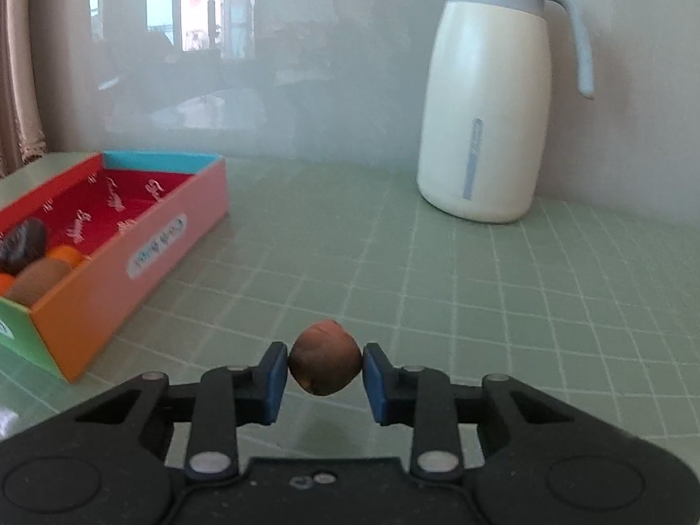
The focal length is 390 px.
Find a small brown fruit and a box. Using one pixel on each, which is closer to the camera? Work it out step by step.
Small brown fruit: at (324, 358), depth ~ 12.1 cm
Box: at (116, 220), depth ~ 35.9 cm
Depths: 12.1 < 35.9
Closer: small brown fruit
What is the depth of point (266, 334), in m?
0.237
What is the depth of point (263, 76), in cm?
48.3
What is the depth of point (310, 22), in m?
0.428
